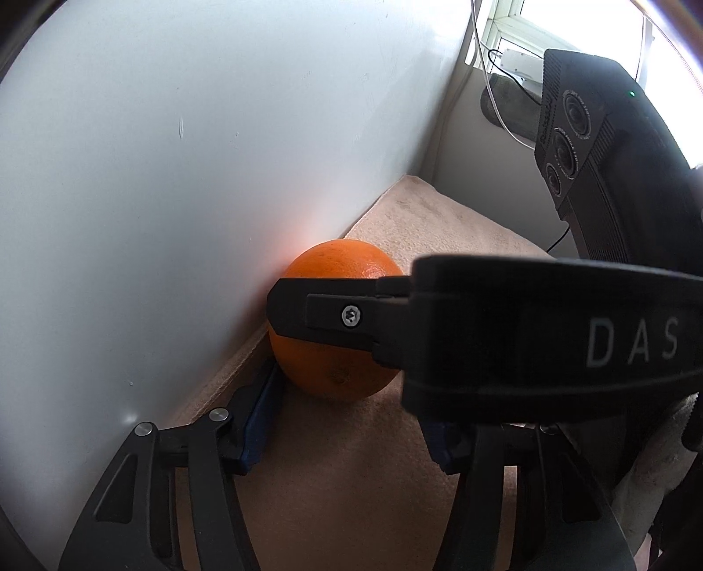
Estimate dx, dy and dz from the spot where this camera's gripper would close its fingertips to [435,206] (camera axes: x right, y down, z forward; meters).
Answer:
(0.094, -0.125, 0.134)

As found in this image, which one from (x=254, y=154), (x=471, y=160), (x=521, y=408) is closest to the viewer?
(x=521, y=408)

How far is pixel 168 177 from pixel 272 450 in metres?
0.106

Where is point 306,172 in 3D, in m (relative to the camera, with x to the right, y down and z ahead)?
(-0.016, -0.046, 0.097)

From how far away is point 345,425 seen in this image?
0.110m

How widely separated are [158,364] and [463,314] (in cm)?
8.3

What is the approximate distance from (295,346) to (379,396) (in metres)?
0.054

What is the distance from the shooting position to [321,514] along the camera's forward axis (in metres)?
0.081

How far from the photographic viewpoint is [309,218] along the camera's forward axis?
12.2cm

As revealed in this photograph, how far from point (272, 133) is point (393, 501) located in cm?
14.3

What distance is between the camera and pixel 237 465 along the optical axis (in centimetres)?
6.0

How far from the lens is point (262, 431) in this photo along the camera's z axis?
0.263 feet

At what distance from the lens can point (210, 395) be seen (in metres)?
0.097

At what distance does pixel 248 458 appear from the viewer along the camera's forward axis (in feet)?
0.210

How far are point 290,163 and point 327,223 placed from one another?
0.213 feet

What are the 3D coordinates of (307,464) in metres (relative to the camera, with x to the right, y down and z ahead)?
(-0.016, 0.072, 0.096)

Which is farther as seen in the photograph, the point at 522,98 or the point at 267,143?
the point at 522,98

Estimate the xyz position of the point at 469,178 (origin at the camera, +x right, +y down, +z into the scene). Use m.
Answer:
(0.207, -0.191, 0.390)

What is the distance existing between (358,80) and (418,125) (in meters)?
0.192

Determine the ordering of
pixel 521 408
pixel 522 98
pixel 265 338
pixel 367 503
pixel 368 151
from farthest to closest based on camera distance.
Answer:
pixel 522 98 > pixel 368 151 > pixel 265 338 > pixel 367 503 > pixel 521 408

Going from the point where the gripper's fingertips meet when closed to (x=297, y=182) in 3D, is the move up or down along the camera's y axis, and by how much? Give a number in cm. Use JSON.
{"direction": "up", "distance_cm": 7.6}

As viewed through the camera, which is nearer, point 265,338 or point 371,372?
point 371,372

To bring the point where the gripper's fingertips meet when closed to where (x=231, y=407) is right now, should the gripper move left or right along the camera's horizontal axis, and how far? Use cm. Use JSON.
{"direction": "left", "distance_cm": 4.0}

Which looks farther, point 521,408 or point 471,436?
point 471,436

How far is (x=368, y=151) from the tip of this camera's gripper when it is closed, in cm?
12.2

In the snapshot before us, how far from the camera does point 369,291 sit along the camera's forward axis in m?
0.076

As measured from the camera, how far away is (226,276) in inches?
3.25
